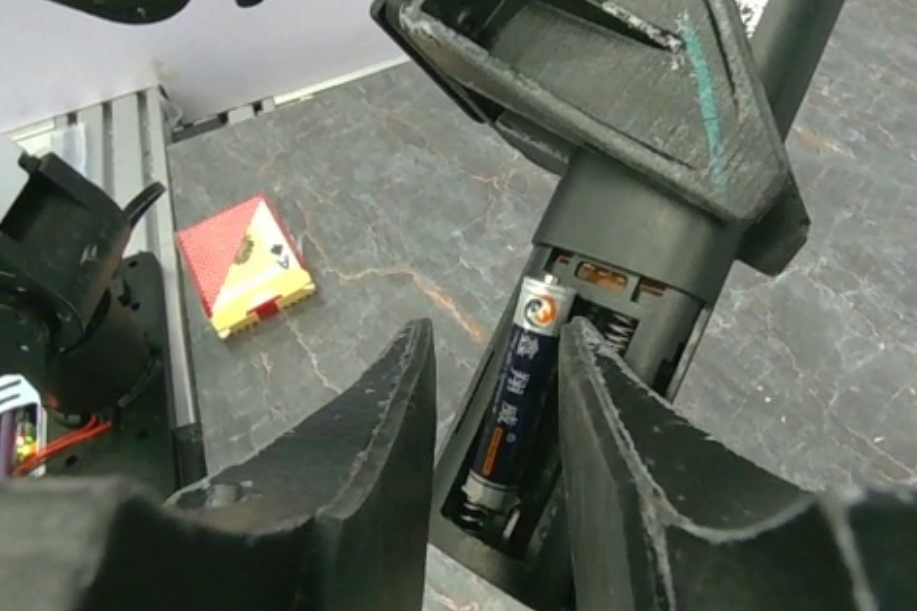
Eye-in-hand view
- Say how far the tool tip is from the dark-and-silver battery at (526, 381).
- Something like 1.0 centimetres.
